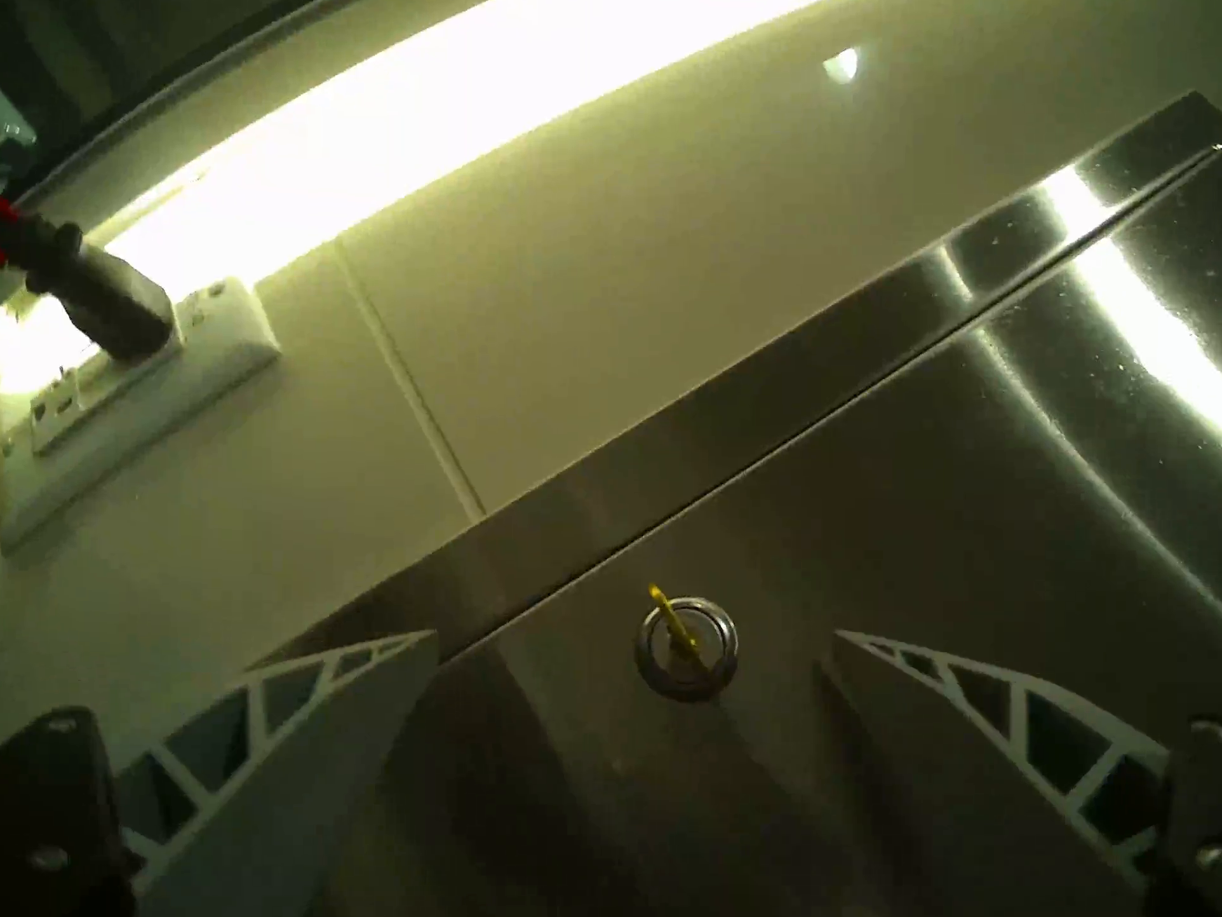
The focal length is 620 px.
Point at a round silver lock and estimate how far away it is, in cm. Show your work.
Position in the image: (690, 665)
Edge pixels: (678, 700), (696, 597)
Apparent span = √((696 - 678)² + (700 - 597)²) = 105 px
Physical span ≈ 2.3 cm
Distance = focal length × physical span / apparent span = 620 × 2.3 / 105 = 13.6 cm
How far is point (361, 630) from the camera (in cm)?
14.4
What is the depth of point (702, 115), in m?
0.203
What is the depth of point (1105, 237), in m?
0.164
